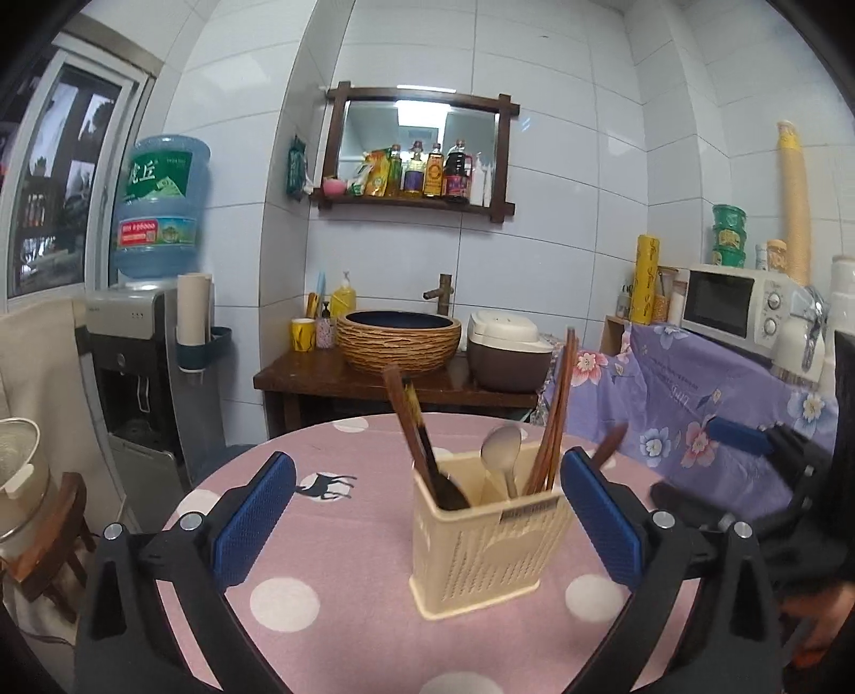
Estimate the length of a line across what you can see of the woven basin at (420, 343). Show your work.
True size ≈ 34.8 cm
Opposite edges: (337, 340), (458, 343)
Apparent size = √((458 - 337)² + (343 - 340)²) = 121 px
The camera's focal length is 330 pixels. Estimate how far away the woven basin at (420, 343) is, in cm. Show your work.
Distance = focal length · true size / apparent size = 330 · 34.8 / 121 = 94.9 cm
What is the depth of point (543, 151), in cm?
110.8
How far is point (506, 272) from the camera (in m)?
1.245
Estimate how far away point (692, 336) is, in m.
0.804
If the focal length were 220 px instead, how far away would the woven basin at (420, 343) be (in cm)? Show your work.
Distance = focal length · true size / apparent size = 220 · 34.8 / 121 = 63.3 cm
